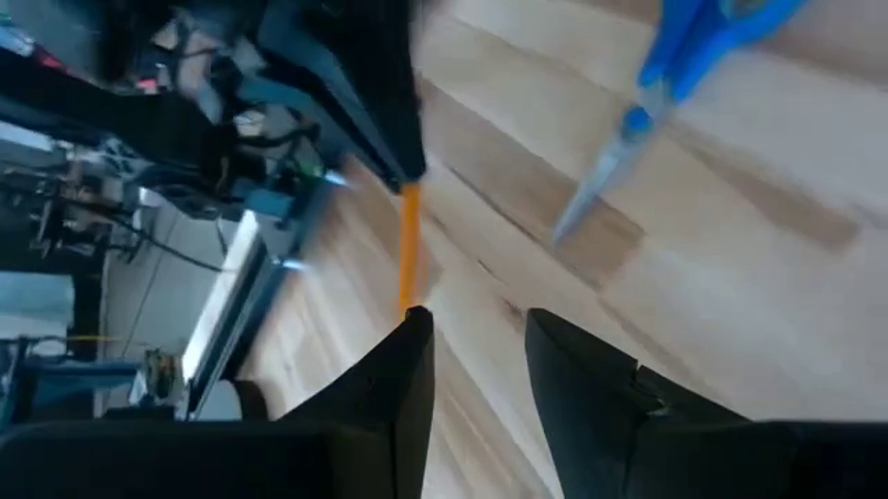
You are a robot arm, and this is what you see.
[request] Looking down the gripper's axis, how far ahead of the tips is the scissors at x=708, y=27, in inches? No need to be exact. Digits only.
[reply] 5
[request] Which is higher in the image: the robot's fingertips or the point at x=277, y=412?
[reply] the robot's fingertips
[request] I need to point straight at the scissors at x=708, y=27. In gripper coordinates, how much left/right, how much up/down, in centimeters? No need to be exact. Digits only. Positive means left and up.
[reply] (-11, 8)
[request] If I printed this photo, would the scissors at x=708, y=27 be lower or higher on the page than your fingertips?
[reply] higher
